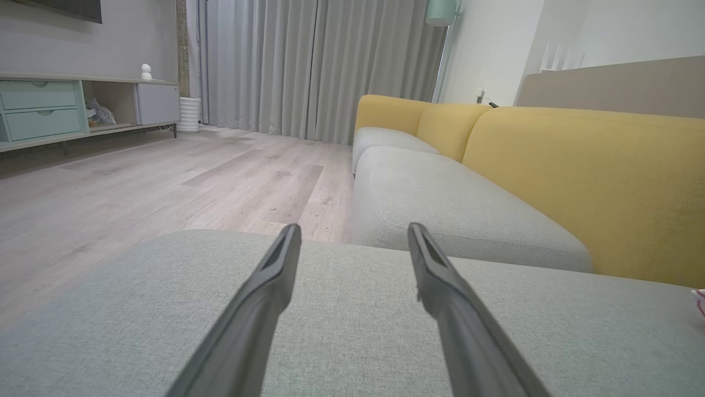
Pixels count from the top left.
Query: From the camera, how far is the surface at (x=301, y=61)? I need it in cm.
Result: Roughly 320.3 centimeters
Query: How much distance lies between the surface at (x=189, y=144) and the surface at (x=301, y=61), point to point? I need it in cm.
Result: Roughly 168.0 centimeters
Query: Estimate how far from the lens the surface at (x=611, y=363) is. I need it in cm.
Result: Roughly 24.2 centimeters
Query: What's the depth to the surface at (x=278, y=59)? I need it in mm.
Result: Roughly 3191 millimeters
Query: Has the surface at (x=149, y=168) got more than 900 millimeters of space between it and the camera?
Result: Yes
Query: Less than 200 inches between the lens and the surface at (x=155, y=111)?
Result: Yes
